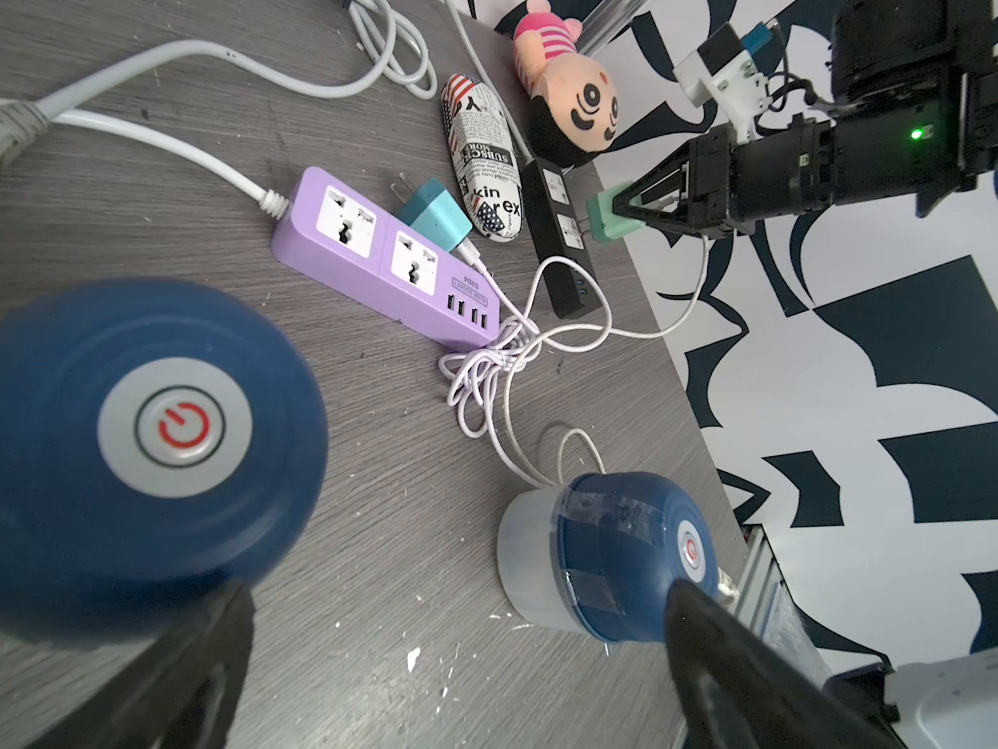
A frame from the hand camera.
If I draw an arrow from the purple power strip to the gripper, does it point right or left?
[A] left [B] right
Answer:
B
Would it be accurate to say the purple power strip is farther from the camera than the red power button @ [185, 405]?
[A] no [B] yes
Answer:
B
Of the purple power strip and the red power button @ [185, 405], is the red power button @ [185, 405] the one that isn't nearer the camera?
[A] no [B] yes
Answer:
A
